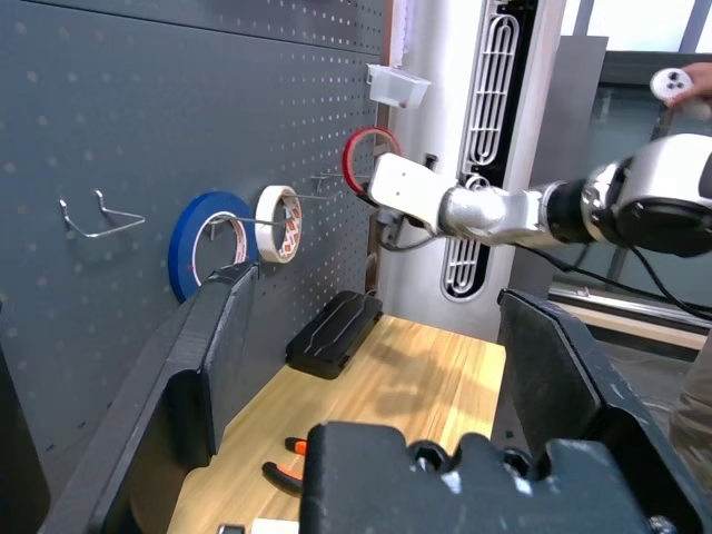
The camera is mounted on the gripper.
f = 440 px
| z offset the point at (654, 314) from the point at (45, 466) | 1717mm |
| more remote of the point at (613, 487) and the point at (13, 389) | the point at (13, 389) |
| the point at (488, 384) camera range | 578mm |
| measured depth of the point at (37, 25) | 258mm |
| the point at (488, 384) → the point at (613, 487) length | 549mm |
